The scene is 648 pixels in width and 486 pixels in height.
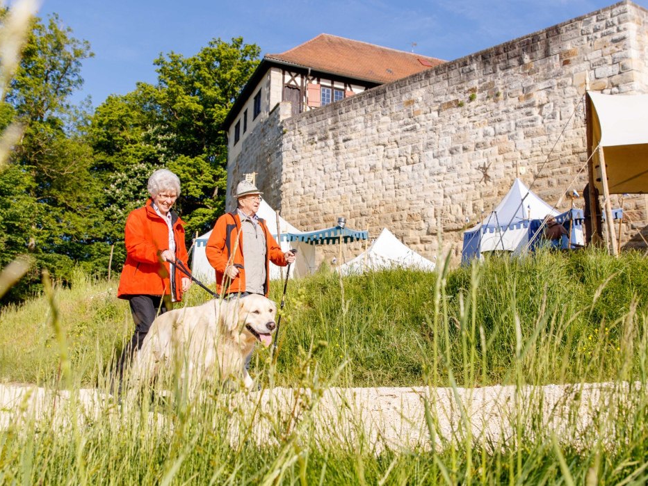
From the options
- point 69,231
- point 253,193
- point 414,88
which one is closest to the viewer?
point 253,193

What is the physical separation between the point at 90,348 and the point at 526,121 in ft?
36.4

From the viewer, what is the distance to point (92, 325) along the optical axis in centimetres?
510

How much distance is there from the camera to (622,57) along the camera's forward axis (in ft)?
37.2

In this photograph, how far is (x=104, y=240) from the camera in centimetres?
2593

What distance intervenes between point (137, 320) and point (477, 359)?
2196 millimetres

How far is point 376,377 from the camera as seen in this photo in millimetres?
4342

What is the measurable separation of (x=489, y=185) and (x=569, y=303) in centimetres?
945

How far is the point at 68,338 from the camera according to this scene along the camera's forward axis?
8.68 feet

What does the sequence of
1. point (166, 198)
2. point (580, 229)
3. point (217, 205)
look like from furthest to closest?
point (217, 205)
point (580, 229)
point (166, 198)

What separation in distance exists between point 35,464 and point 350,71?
22.9m

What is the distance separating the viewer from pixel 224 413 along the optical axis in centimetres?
187

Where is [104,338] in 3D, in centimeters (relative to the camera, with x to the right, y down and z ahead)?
(-125, 54, 343)

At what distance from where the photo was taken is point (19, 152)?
73.1 feet

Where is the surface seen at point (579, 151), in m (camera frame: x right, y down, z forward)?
(5.07, -1.81, 11.82)

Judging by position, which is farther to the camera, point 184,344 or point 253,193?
point 253,193

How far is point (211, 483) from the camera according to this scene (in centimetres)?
128

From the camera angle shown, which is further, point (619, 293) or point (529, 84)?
point (529, 84)

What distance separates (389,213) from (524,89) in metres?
4.52

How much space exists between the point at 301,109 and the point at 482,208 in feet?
33.7

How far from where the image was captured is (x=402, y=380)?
4.35 meters

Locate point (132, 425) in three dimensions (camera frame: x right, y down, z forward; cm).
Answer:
(-62, 59, 196)

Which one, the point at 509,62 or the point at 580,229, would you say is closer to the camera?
the point at 580,229
